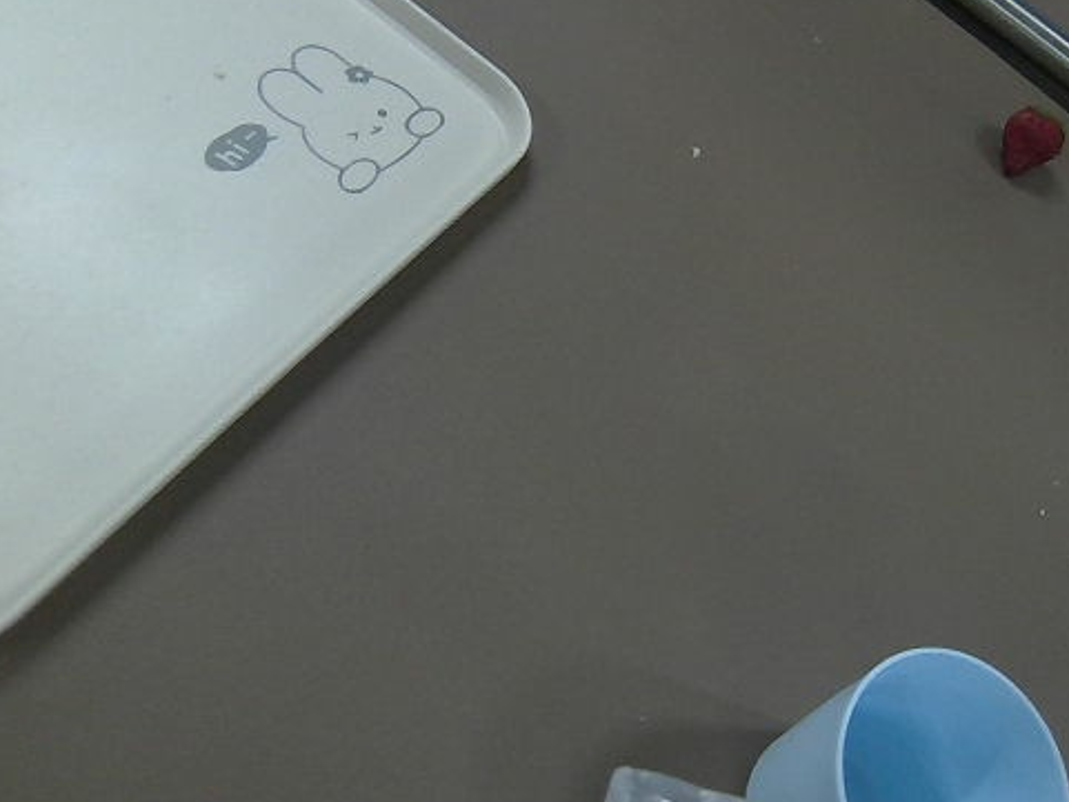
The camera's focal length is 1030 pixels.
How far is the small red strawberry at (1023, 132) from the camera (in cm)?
54.4
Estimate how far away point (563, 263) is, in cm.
42.2
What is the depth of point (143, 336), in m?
0.343
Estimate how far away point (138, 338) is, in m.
0.342
